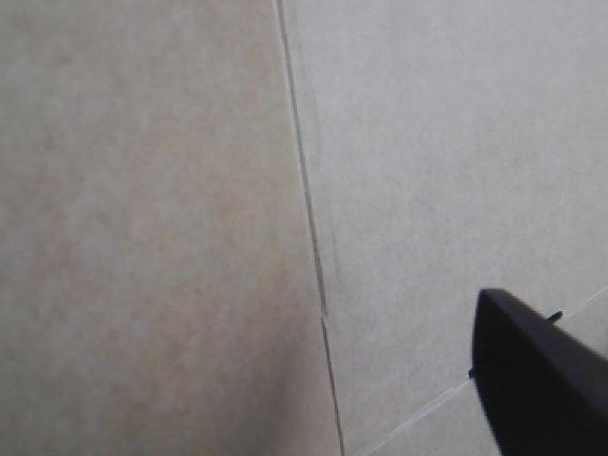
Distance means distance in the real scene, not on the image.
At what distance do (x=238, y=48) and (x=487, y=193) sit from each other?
11.7 centimetres

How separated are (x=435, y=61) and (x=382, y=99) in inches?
1.06

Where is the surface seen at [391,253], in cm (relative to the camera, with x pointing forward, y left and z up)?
(17.2, -2.8, -0.8)

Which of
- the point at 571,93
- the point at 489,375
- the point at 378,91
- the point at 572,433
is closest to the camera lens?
the point at 572,433

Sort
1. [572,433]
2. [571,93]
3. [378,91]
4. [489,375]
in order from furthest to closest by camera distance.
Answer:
1. [571,93]
2. [378,91]
3. [489,375]
4. [572,433]

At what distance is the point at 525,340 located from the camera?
0.095 metres

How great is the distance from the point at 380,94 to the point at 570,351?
97 mm

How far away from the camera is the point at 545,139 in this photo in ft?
0.702

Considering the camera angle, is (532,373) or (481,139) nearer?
(532,373)

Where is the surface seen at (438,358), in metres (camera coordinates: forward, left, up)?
(0.192, -0.048, -0.046)

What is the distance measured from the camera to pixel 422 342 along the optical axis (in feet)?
0.611

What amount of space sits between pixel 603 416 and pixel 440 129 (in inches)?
4.78

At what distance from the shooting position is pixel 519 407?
9.9 centimetres

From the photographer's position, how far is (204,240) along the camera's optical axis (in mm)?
118

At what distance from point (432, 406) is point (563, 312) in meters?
0.084

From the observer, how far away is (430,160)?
17.7 cm

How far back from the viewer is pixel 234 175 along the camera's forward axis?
0.121 metres

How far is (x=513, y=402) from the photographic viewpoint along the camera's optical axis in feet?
0.333

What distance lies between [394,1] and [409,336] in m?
0.108

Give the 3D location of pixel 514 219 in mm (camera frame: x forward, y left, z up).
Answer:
(208, -82, 3)

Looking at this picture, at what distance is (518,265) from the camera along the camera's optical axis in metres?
0.213

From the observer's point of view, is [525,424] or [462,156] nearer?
[525,424]
